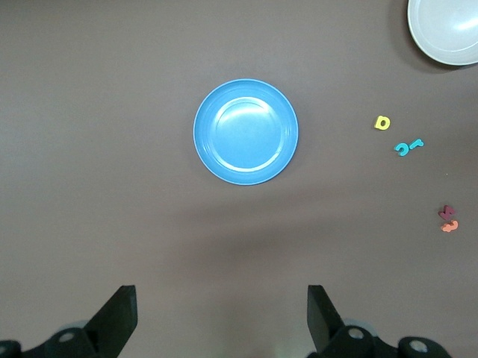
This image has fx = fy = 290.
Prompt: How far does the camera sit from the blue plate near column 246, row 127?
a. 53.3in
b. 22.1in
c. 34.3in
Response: b

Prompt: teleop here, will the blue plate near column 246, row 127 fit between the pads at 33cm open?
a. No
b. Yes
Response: b

